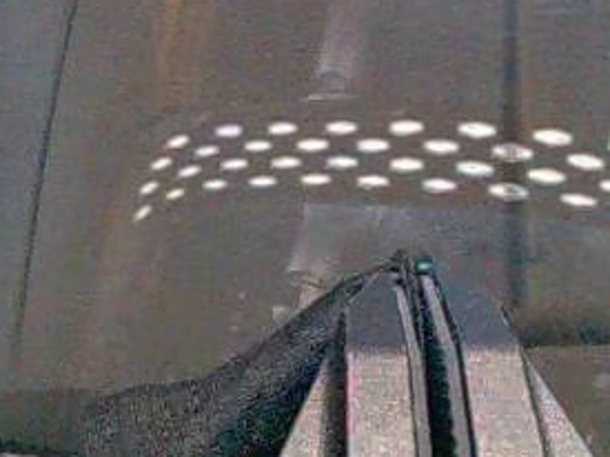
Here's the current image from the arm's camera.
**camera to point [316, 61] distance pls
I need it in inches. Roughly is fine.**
The camera is 13 in from point [316, 61].

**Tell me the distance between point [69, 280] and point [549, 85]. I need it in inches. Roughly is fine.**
It comes to 8 in.

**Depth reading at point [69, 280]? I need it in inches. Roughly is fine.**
Roughly 14 in from the viewpoint.

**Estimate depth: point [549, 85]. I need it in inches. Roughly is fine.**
The camera is 12 in from point [549, 85].

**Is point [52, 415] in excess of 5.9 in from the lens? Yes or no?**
Yes

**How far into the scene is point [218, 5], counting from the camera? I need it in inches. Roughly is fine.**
Maybe 13 in.

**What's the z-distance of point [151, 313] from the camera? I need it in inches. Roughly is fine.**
Close to 14 in.

